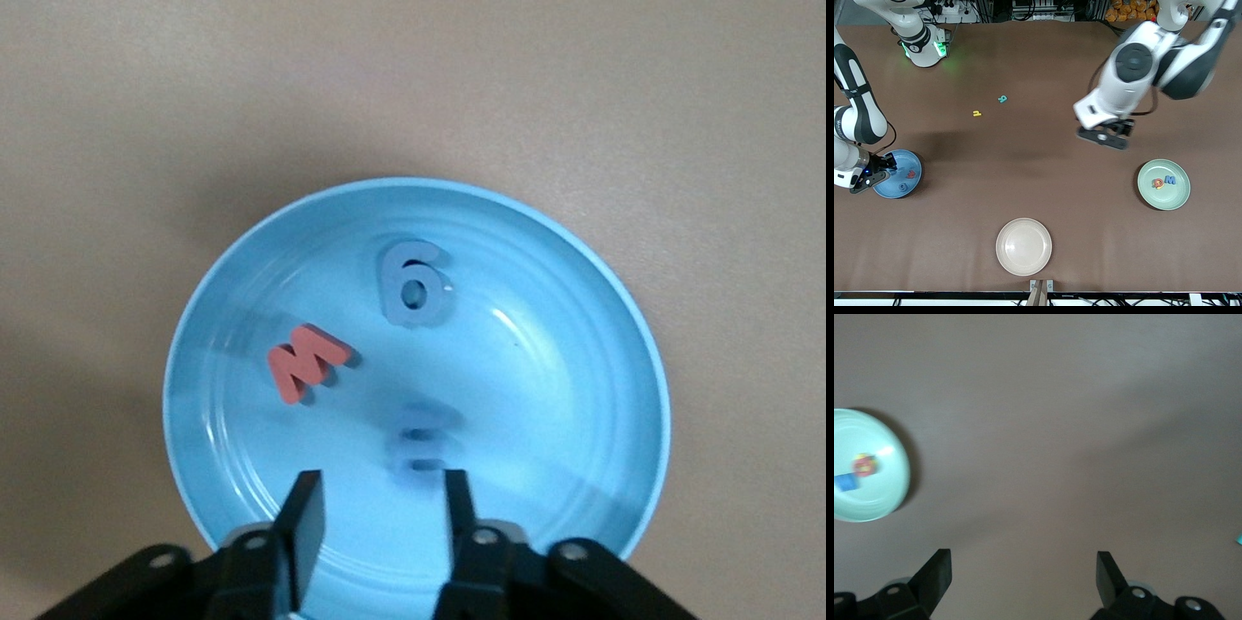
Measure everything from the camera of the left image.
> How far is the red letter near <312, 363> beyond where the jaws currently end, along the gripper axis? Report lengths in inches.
1.8 in.
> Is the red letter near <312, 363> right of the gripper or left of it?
Left.
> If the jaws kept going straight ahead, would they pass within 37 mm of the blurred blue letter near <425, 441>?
Yes.
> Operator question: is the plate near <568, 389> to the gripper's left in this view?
No.
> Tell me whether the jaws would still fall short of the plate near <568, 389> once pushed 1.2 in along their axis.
Yes.
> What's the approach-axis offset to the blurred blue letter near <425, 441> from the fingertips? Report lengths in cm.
5.0 cm.
